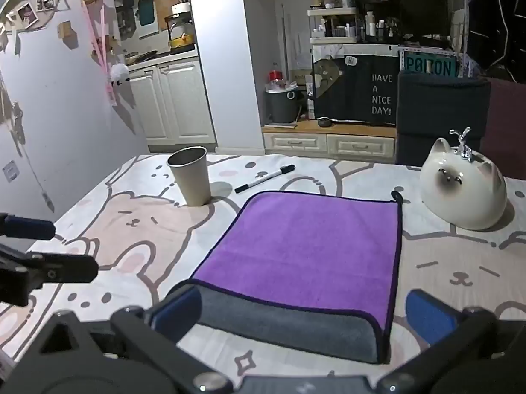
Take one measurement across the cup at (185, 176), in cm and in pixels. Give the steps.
Real span ~ 6.7 cm
Opposite edges: (174, 178), (208, 175)
Span in pixels = sqrt((208 - 174)**2 + (178 - 175)**2) = 34 px
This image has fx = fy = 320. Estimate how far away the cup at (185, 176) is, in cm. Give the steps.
Depth = focal length * real span / span in pixels = 320 * 6.7 / 34 = 63.1 cm
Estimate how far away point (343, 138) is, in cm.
219.8
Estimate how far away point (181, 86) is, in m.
2.31
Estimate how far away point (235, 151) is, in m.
2.55
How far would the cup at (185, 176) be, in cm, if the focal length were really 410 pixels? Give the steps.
Depth = focal length * real span / span in pixels = 410 * 6.7 / 34 = 80.8 cm
